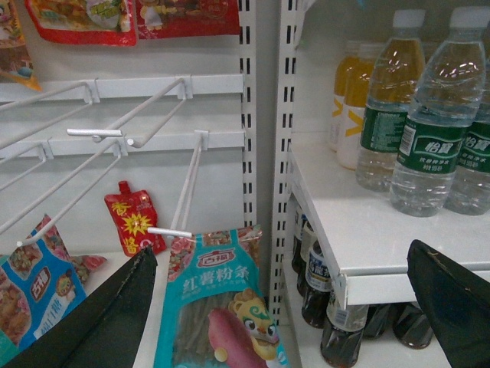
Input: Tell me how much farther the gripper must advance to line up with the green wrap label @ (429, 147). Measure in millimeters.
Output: 238 millimeters
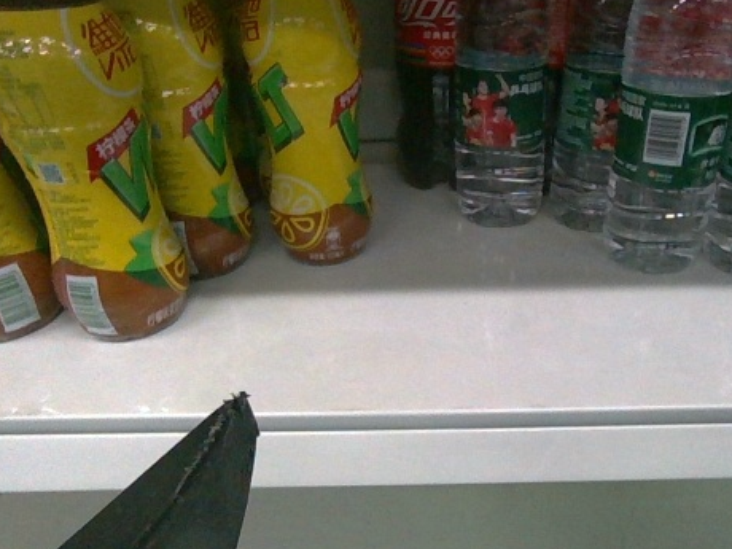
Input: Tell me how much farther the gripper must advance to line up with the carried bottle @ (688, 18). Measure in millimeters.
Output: 287 millimeters
